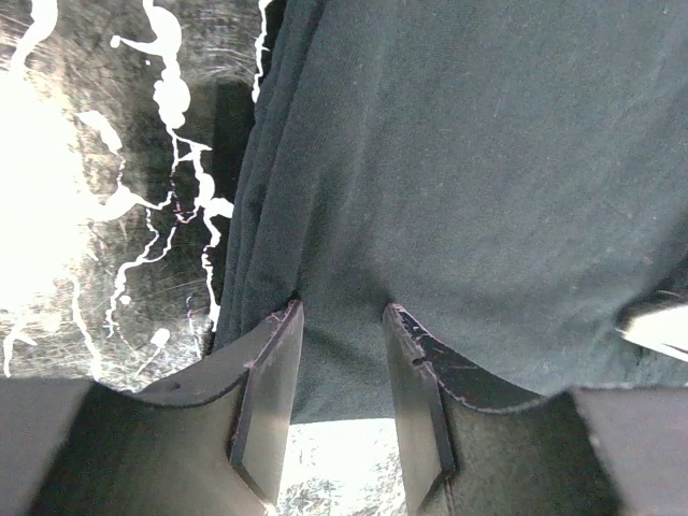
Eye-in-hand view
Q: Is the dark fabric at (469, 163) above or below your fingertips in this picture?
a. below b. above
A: b
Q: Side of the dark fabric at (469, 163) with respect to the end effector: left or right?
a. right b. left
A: a
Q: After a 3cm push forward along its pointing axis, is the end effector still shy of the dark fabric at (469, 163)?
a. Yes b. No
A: a
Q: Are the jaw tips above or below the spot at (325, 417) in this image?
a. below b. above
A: b
